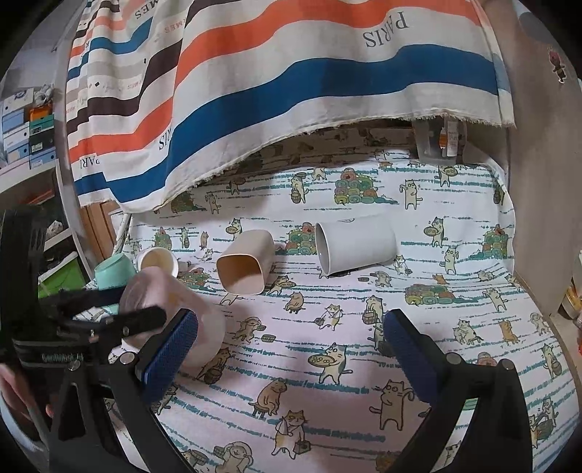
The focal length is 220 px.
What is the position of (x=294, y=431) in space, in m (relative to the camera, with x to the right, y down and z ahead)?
(0.003, 0.147, 0.132)

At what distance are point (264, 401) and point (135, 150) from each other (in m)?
0.59

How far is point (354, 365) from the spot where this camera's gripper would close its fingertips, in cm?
11.1

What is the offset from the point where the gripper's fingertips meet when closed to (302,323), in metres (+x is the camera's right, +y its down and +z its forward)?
(0.012, 0.055, 0.121)

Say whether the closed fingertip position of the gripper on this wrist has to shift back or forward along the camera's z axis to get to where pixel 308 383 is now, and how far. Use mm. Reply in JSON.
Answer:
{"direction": "forward", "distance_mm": 46}

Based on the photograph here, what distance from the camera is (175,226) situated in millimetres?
507

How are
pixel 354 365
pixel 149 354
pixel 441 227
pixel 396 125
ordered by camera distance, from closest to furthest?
pixel 149 354 → pixel 354 365 → pixel 441 227 → pixel 396 125

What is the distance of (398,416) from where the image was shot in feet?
0.41

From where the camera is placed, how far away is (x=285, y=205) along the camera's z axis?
0.41 metres

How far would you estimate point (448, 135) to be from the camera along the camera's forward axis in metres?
0.25

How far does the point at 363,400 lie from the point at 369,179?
1.032 feet

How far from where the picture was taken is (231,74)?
0.27 metres

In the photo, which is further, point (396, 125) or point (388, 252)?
point (396, 125)

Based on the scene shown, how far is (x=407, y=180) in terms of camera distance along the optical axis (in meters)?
0.32

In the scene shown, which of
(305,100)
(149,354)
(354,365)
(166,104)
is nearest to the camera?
(149,354)

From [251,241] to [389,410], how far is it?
0.28 metres

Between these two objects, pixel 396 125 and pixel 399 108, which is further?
pixel 396 125

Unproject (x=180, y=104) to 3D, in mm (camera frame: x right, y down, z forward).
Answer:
(-183, -233, 281)

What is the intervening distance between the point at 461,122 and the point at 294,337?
1.500 feet

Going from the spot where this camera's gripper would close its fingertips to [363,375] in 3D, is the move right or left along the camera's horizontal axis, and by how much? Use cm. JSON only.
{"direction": "right", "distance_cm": 6.5}

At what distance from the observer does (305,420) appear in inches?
5.53

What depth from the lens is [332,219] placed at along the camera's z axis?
38.8 cm

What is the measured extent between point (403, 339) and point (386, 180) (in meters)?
0.31

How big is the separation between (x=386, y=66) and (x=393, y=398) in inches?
17.69

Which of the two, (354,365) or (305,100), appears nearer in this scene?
(354,365)

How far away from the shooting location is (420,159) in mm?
316

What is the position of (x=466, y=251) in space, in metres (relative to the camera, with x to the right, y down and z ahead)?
(0.308, 0.010, 0.306)
